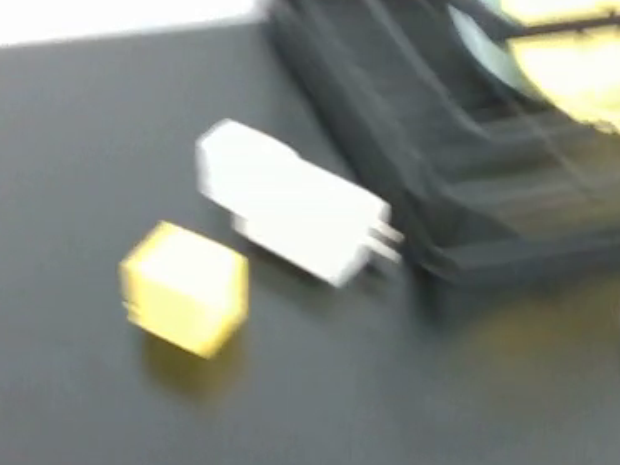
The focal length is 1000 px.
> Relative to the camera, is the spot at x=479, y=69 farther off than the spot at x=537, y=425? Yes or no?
Yes.
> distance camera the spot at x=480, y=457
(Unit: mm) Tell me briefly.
Roughly 415 millimeters.
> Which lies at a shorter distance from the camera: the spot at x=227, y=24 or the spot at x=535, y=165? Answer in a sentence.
It looks like the spot at x=535, y=165 is nearer.
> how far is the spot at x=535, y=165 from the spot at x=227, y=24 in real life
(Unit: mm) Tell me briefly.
Just about 249 millimeters.
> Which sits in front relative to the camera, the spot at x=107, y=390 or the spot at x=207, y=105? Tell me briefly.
Looks like the spot at x=107, y=390.
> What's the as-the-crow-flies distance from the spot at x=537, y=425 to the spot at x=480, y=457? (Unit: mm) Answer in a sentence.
It's about 32 millimeters.
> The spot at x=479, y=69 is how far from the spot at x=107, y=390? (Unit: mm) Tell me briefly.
Somewhere around 322 millimeters.
